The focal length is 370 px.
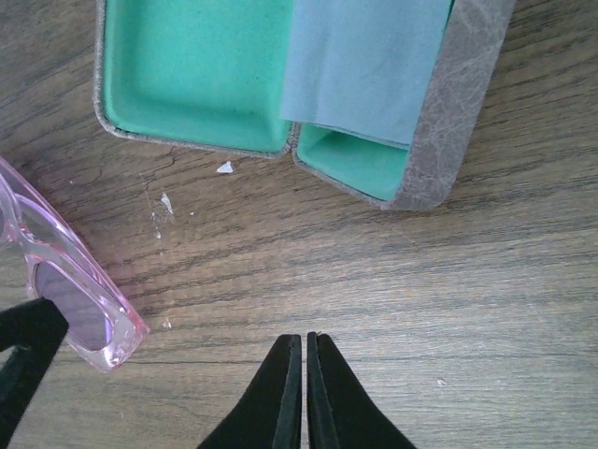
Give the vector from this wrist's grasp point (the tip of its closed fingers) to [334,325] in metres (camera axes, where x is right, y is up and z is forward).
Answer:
(0.015, -0.009, 0.062)

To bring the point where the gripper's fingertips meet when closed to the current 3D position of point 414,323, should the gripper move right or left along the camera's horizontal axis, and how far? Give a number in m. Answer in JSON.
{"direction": "right", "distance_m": 0.045}

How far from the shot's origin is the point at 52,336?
0.410 ft

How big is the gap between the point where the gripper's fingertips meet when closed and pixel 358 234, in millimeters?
64

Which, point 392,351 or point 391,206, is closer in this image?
point 391,206

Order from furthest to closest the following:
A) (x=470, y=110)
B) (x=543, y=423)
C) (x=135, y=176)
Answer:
(x=135, y=176), (x=543, y=423), (x=470, y=110)

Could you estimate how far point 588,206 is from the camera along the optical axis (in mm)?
119

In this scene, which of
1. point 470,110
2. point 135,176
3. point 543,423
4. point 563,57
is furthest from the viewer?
point 135,176

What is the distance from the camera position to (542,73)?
11.6 cm

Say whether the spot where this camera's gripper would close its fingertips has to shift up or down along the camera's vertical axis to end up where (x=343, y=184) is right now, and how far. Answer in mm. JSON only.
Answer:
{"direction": "up", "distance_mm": 46}

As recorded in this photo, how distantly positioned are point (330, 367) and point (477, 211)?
8.8 centimetres

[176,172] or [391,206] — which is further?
[176,172]

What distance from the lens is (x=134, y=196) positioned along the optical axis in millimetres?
180

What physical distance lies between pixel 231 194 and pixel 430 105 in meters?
0.103

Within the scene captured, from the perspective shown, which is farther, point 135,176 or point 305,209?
point 135,176

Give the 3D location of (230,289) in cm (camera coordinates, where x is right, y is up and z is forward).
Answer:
(-3.1, -3.1, 17.2)

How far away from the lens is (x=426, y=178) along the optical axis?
82mm

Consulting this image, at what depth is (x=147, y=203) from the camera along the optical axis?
0.178 metres

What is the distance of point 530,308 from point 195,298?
14.3 centimetres

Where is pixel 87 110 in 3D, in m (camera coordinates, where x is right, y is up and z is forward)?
(-0.104, 0.056, 0.179)

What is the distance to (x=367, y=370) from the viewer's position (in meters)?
0.157

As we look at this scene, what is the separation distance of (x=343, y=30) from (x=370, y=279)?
0.300 ft

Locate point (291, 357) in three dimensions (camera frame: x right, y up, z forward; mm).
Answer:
(-1, -29, 79)

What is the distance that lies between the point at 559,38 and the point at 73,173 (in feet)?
0.708

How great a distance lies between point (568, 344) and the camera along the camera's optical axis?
12.9cm

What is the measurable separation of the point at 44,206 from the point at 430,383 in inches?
8.12

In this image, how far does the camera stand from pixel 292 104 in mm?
125
